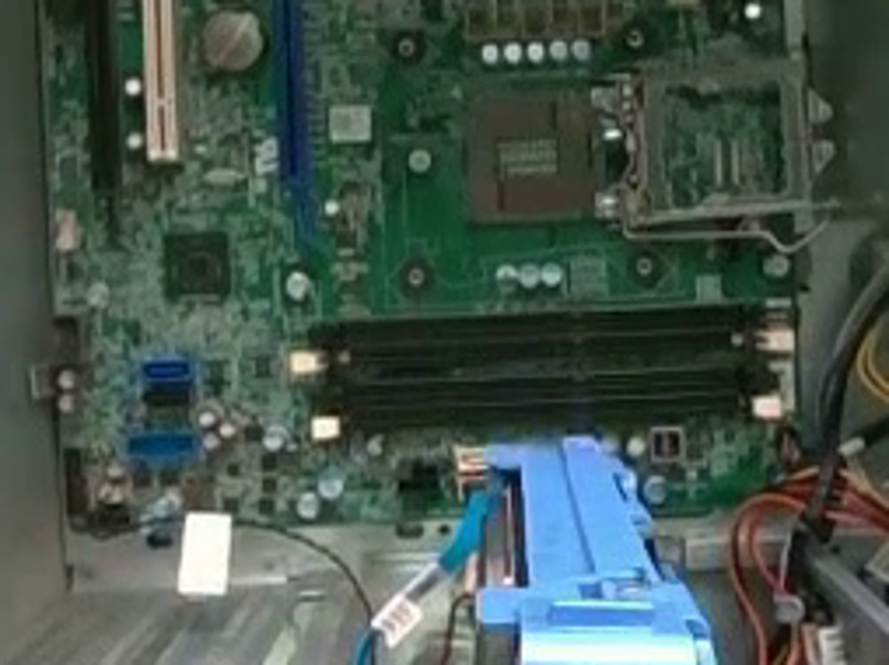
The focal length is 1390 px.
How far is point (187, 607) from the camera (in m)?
0.427
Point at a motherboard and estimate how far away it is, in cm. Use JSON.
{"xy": [432, 127], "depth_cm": 45.0}
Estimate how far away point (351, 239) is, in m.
0.451
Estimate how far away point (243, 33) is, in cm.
44.4
